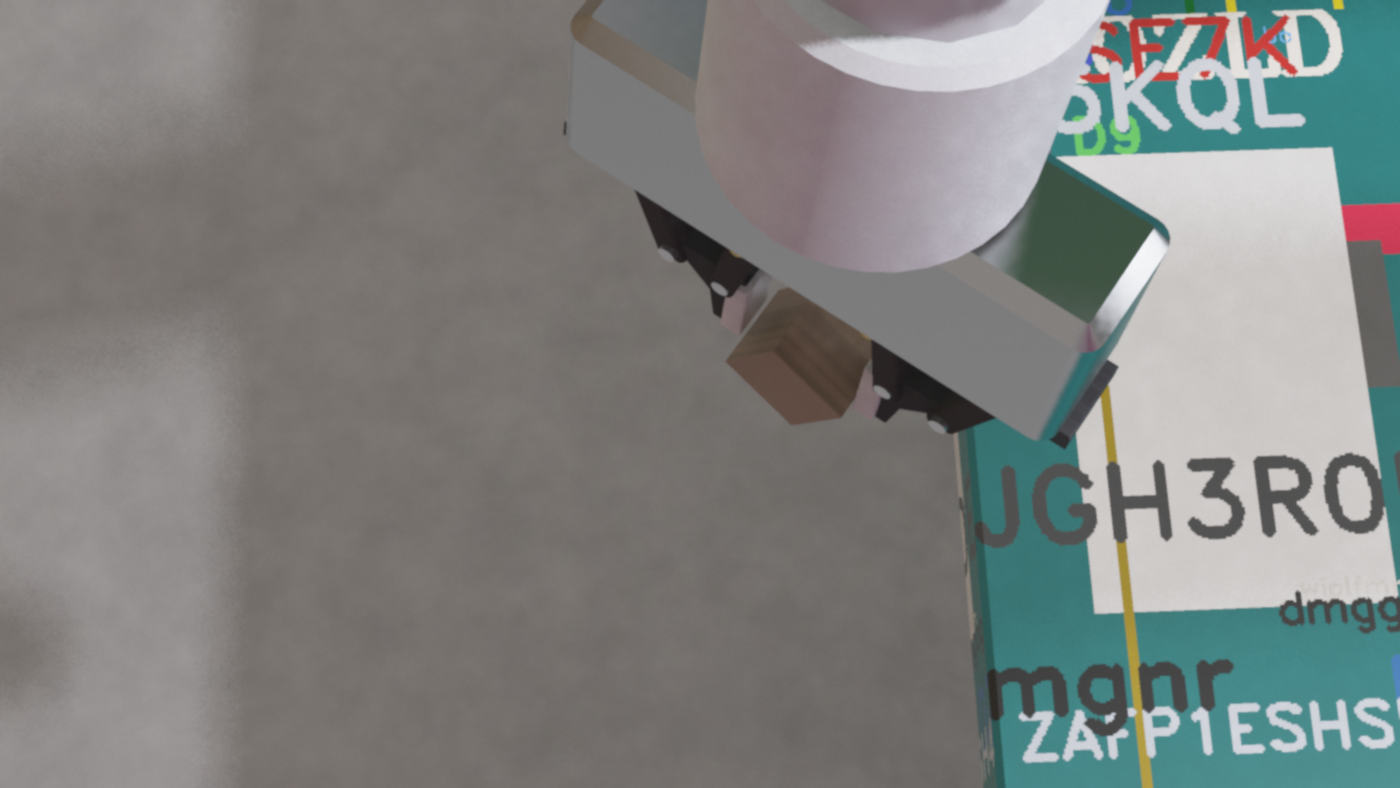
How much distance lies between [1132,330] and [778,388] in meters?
0.145

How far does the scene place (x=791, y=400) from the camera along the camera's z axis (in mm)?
601

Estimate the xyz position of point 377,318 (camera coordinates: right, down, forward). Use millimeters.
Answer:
(-207, -48, 1610)

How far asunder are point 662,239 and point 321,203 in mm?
1084

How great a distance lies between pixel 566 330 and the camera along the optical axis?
5.277ft

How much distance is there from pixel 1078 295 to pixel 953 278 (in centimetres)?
2.5

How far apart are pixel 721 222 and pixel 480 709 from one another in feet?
3.351

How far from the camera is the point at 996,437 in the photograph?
0.690m

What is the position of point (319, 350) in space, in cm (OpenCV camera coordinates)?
(-24.3, -2.8, 160.1)

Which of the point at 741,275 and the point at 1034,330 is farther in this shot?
the point at 741,275

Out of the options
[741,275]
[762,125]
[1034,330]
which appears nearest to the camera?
[762,125]

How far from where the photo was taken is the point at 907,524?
156.5cm

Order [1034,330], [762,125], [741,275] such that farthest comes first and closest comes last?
1. [741,275]
2. [1034,330]
3. [762,125]

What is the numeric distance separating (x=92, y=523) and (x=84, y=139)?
0.875 feet

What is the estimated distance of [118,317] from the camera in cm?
160.7

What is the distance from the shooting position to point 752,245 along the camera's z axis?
1.752ft

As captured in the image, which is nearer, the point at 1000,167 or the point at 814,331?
the point at 1000,167

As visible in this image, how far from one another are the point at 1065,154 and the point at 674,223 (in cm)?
18.3

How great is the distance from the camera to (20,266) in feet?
5.312

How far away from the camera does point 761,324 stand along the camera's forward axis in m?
0.605

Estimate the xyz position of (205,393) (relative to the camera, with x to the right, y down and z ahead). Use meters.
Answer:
(-0.314, 0.000, 1.590)

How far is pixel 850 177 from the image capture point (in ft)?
1.480
